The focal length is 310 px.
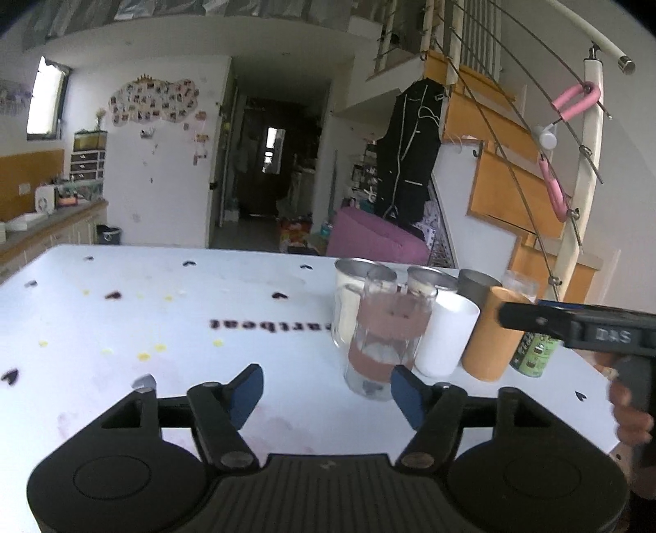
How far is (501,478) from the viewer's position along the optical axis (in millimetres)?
48

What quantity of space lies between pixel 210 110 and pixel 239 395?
2.834 m

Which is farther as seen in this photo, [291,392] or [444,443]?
[291,392]

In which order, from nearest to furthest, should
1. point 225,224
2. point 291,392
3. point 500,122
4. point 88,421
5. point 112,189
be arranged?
point 88,421 → point 291,392 → point 500,122 → point 112,189 → point 225,224

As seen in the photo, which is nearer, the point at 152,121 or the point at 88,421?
the point at 88,421

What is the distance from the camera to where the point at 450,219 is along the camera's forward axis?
3.118ft

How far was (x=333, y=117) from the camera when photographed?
239.1 cm

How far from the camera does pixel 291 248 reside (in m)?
2.734

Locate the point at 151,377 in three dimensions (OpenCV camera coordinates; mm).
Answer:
(-185, 81, 278)

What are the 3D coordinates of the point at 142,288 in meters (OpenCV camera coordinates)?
(-0.309, -0.020, 0.447)

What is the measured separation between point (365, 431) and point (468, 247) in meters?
0.775

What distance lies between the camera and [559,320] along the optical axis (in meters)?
0.134

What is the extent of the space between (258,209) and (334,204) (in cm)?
215.7

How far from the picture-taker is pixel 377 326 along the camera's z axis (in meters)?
0.284

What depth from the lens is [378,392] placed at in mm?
313

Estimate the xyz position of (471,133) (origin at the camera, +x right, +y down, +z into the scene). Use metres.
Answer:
(0.538, -0.627, 0.936)

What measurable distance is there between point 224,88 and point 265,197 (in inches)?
91.76

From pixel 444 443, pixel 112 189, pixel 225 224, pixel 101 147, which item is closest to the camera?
pixel 444 443

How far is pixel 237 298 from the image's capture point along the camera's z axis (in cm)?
47.6

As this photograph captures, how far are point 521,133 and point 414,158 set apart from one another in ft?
1.711

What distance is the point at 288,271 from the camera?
62.1 cm

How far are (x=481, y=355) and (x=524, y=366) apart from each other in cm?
10.6

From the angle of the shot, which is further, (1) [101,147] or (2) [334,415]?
(1) [101,147]
